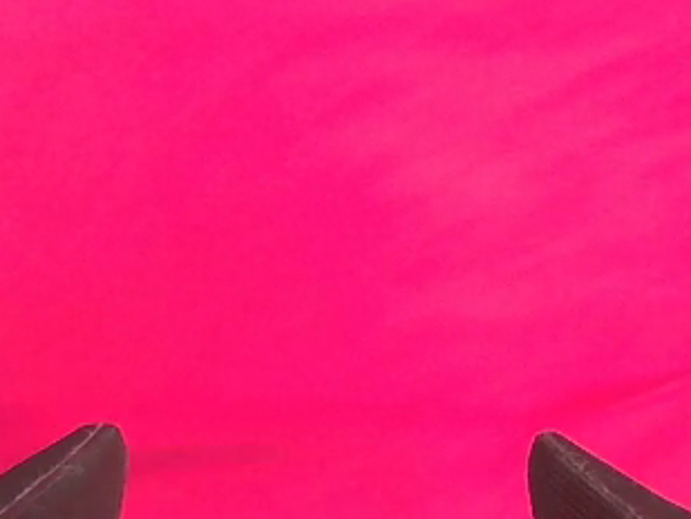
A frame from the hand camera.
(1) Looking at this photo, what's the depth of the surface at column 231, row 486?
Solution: approximately 21.6 centimeters
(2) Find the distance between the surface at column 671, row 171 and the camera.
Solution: approximately 24.8 centimeters
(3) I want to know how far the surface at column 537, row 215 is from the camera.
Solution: approximately 23.7 centimeters
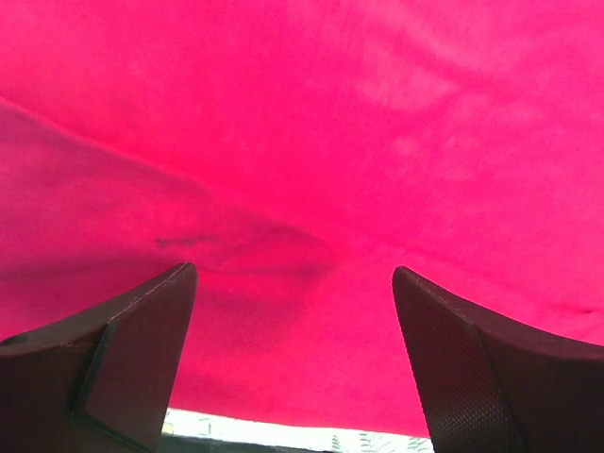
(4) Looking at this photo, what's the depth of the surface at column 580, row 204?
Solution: approximately 22.1 centimeters
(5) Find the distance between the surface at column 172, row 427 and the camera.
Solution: approximately 19.8 centimeters
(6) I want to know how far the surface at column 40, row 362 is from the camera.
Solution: approximately 6.1 centimeters
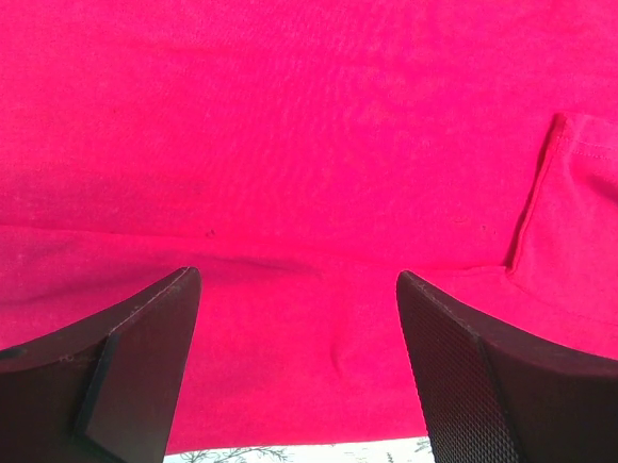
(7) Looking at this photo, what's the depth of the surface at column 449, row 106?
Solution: approximately 22.6 centimeters
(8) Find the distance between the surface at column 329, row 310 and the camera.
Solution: approximately 22.6 centimeters
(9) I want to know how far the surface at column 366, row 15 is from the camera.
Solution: approximately 20.4 centimeters
